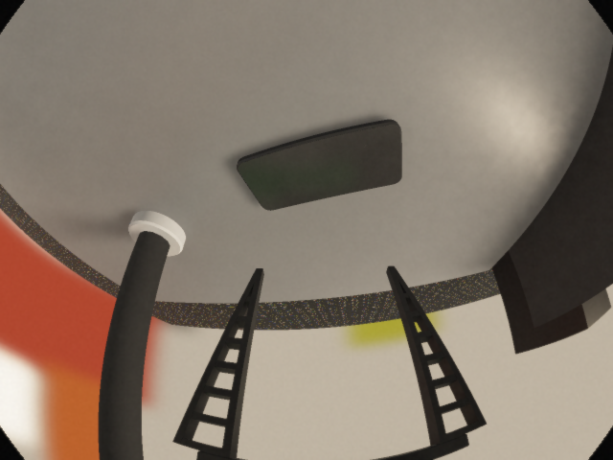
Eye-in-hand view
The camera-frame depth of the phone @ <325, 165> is 8 inches.
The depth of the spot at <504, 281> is 48 inches.
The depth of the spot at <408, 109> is 6 inches.
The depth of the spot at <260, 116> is 6 inches.
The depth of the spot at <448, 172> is 8 inches.
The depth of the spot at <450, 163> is 8 inches.
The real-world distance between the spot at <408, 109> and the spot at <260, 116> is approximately 5 inches.
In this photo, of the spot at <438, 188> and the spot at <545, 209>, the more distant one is the spot at <545, 209>.
